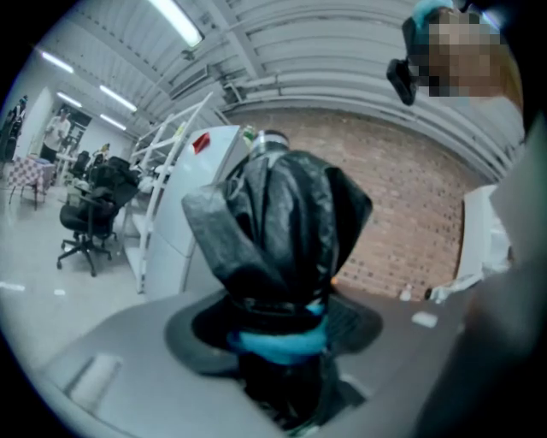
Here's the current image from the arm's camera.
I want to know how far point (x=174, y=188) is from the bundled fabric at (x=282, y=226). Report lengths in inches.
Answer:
Roughly 39.5 inches.
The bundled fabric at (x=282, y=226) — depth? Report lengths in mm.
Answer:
Around 77 millimetres.
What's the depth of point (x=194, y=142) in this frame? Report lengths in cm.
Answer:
Around 72.5 centimetres.
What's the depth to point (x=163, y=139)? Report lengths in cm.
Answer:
I'd say 147.1 centimetres.
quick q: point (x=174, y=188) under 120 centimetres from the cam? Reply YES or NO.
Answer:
YES
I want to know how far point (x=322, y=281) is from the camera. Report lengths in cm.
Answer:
Roughly 8.1 centimetres from the viewpoint.
